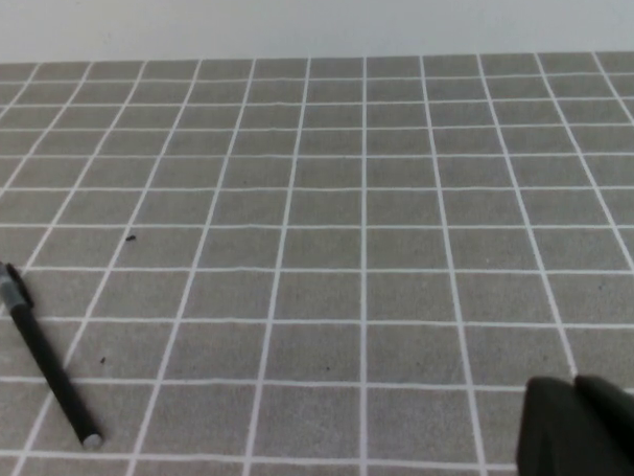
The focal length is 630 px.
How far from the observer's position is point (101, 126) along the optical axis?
0.50 metres

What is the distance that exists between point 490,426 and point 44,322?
226mm

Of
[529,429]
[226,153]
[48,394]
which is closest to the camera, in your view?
[529,429]

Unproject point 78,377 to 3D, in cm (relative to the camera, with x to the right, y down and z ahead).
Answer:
(-11.2, 6.5, 29.8)

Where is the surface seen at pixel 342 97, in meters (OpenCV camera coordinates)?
(0.020, -0.113, 0.514)

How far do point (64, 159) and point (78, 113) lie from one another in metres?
0.06

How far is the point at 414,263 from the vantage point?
0.38 m

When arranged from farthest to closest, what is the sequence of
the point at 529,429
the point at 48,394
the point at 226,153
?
the point at 226,153 → the point at 48,394 → the point at 529,429

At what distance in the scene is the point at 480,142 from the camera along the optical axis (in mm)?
466

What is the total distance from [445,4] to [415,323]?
31.5 centimetres

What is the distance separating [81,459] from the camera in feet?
0.87

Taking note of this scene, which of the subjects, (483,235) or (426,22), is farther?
(426,22)

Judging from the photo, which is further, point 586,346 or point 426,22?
point 426,22

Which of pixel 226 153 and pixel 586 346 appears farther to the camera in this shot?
pixel 226 153

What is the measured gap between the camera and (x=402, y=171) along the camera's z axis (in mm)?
443

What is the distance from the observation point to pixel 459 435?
28.2 cm

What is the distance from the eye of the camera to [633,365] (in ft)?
1.01

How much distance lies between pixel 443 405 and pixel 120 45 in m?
0.42

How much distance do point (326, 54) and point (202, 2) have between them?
0.368 ft

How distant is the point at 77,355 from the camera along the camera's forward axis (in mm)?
314

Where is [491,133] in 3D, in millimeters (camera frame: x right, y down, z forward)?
(129, -78, 474)

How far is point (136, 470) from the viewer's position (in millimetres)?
260

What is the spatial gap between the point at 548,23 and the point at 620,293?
0.29 meters
